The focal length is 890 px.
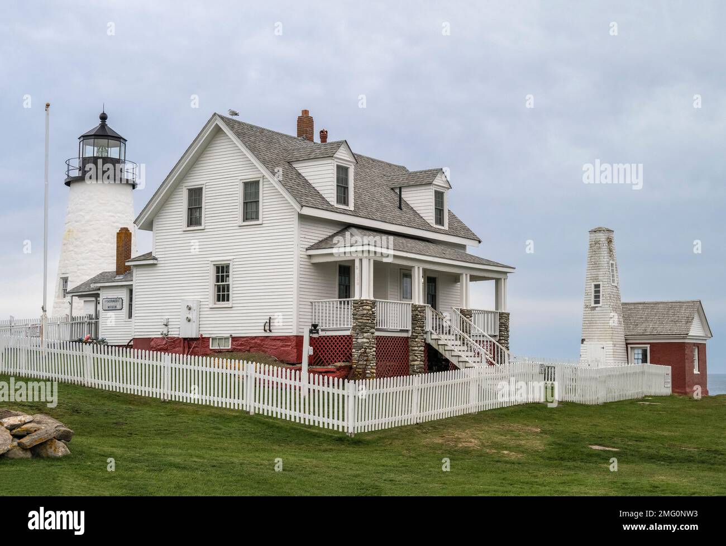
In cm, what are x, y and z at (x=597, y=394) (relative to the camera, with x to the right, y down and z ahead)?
(836, 431, 3152)

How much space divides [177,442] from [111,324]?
2105 cm

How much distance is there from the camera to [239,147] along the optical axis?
102 ft

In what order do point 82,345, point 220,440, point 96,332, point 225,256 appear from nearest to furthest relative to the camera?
point 220,440, point 82,345, point 225,256, point 96,332

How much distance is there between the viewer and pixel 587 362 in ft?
145

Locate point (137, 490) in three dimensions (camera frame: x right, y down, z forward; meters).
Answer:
(-3.19, 3.06, 12.49)

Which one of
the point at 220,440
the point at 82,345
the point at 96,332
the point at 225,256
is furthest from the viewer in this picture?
the point at 96,332

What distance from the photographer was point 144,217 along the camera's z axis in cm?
3309

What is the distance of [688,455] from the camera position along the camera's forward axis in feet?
66.8

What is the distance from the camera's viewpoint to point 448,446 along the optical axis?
1992 cm

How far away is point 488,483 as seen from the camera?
49.0 feet

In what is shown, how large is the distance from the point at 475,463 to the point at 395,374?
39.9 ft

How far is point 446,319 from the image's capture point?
32000 mm

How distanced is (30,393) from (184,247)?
33.1 feet

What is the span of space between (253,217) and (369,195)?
18.7 feet

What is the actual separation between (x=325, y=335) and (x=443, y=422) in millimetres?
7323

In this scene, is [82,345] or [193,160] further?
[193,160]

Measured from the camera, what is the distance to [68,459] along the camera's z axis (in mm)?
14703

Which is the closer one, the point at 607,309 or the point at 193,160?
the point at 193,160

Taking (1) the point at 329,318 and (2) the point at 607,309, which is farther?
(2) the point at 607,309

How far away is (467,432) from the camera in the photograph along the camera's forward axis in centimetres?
2175

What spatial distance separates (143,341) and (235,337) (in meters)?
4.79

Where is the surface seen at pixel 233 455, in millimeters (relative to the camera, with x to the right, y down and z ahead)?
(-2478, 3475, 16906)
